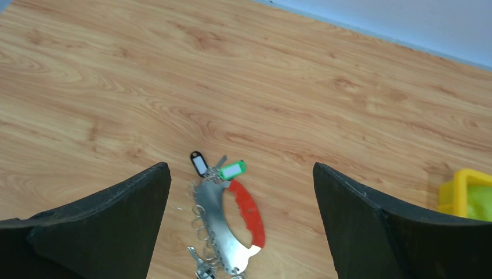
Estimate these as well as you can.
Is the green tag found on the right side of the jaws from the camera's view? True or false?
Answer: false
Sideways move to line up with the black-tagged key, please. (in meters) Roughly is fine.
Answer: 0.07 to the left
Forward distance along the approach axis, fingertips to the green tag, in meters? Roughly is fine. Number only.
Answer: 0.15
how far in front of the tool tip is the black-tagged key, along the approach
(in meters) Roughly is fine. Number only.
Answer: 0.16
